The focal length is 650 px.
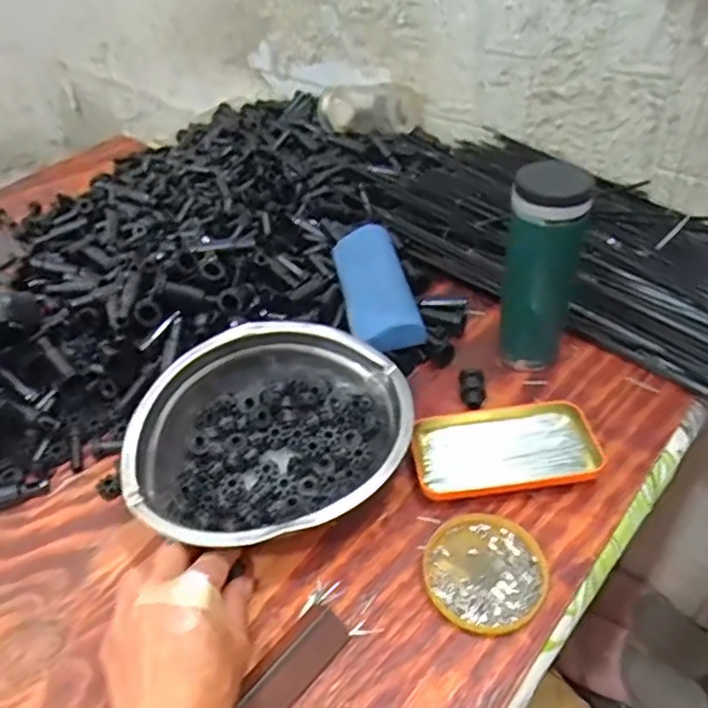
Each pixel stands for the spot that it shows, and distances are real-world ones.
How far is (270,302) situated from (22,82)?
1.511 meters

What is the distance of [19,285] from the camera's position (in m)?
0.728

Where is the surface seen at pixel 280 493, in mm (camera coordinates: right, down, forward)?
(-57, 108, 504)

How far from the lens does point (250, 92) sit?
1.154 m

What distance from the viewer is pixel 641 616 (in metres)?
1.178

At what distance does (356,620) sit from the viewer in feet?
1.452

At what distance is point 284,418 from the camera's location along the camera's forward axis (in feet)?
1.783

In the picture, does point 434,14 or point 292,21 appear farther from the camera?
point 292,21

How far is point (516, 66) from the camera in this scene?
2.619 ft

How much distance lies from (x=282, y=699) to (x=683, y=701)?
3.262 ft

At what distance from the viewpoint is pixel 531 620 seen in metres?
0.437

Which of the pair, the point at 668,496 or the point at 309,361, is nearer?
the point at 309,361

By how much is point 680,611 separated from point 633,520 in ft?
2.821

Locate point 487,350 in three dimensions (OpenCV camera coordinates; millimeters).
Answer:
(128, -3, 622)

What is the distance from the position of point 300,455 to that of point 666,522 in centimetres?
83.9

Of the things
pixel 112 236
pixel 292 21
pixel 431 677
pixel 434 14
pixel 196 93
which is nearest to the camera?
pixel 431 677

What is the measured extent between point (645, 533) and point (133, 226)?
977mm

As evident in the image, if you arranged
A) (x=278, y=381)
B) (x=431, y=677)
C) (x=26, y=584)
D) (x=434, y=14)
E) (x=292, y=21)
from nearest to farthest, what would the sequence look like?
(x=431, y=677) < (x=26, y=584) < (x=278, y=381) < (x=434, y=14) < (x=292, y=21)

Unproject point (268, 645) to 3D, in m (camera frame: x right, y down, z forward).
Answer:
(-0.057, 0.194, 0.432)

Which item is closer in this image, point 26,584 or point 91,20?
point 26,584

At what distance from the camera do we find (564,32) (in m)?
0.739

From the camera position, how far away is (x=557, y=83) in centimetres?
78.1

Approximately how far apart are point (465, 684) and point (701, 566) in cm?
88.7
